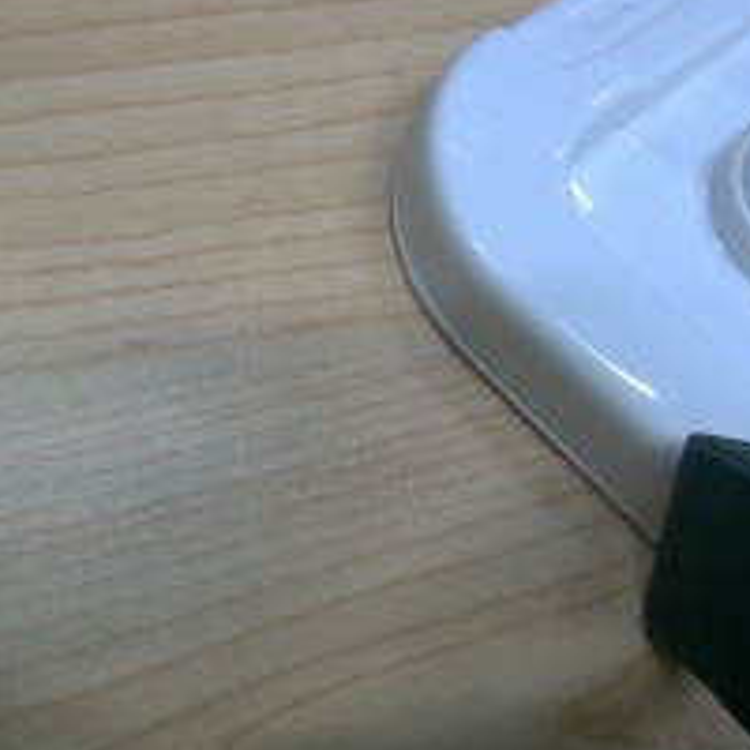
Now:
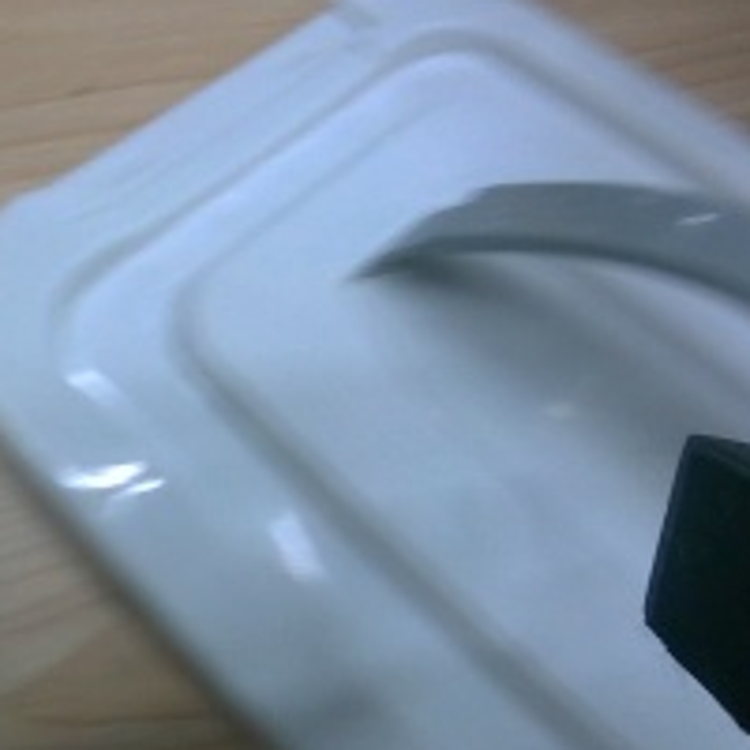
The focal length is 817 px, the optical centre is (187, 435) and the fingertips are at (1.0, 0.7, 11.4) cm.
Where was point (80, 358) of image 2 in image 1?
[609, 246]
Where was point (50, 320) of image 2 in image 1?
[559, 199]
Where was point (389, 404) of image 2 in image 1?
out of view
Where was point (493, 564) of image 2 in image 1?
out of view
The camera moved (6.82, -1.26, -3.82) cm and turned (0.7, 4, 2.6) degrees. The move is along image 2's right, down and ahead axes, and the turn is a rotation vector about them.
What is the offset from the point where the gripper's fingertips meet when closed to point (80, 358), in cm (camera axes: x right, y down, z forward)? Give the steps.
Same point in image 1: (609, 246)
Lens distortion: small
Corrected for the turn = (609, 246) rotated by (-0.7, -4, -2.6) degrees = (530, 245)
Disparity in x = 530 - 80 = 450 px
Pixels from centre = 530 - 187 = 343 px
Depth = (focal length * move right - pixels from centre * move ahead) / disparity = (817 * 6.82 - 343 * (-3.82)) / 450 = (5571.94 - (-1310.26)) / 450 = 6882.2 / 450 = 15.3 cm
Right of the camera = (x - centre x) * depth / focal length = (80 - 187) * 15.3 / 817 = -2.0 cm
Down from the camera = (y - centre y) * depth / focal length = (358 - 435) * 15.3 / 817 = -1.4 cm
Offset = (right, down, depth) - fingertips = (-2.0, -1.4, 15.3) - (1.0, 0.7, 11.4) = (-3.0, -2.1, 3.9) cm
Between the fingers? no
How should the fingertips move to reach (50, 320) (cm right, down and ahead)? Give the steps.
Same point in image 1: (559, 199)
Lens distortion: small
Corrected for the turn = (559, 199) rotated by (-0.7, -4, -2.6) degrees = (481, 201)
Disparity in x = 481 - 50 = 431 px
Pixels from centre = 481 - 187 = 294 px
Depth = (focal length * move right - pixels from centre * move ahead) / disparity = (817 * 6.82 - 294 * (-3.82)) / 431 = (5571.94 - (-1123.08)) / 431 = 6695.02 / 431 = 15.5 cm
Right of the camera = (x - centre x) * depth / focal length = (50 - 187) * 15.5 / 817 = -2.6 cm
Down from the camera = (y - centre y) * depth / focal length = (320 - 435) * 15.5 / 817 = -2.2 cm
Offset = (right, down, depth) - fingertips = (-2.6, -2.2, 15.5) - (1.0, 0.7, 11.4) = (-3.6, -2.9, 4.1) cm
Between the fingers? no
